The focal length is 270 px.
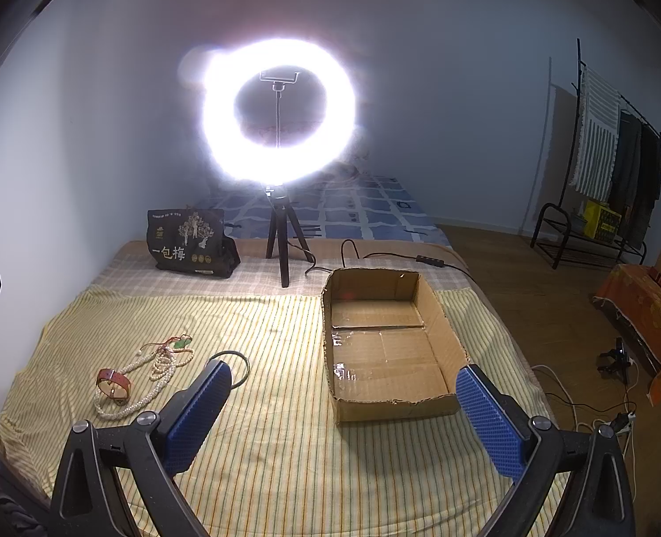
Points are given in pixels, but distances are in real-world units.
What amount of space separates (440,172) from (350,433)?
1822 mm

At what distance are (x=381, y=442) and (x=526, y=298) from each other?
125.4 cm

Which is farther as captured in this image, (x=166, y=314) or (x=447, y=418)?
(x=166, y=314)

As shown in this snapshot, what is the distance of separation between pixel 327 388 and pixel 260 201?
92.1 cm

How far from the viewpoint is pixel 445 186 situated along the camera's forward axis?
1750mm

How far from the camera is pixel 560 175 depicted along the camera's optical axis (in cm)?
153.5

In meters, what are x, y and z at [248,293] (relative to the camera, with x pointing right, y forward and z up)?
(-0.161, 0.517, -0.048)

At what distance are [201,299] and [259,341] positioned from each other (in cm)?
17.3

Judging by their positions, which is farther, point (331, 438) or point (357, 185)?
point (357, 185)

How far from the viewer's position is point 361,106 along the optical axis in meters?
1.511

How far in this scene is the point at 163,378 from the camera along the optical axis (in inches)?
12.86

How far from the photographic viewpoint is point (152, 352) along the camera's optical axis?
36.0 cm

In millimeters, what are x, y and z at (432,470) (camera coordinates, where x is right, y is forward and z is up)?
(114, 227, -226)

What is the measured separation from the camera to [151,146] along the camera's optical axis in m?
0.740

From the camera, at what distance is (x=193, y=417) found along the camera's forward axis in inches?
2.83

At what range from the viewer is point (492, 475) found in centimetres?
20.4

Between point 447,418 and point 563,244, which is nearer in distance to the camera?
point 447,418

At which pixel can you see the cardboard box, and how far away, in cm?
[445, 324], 36.7 cm
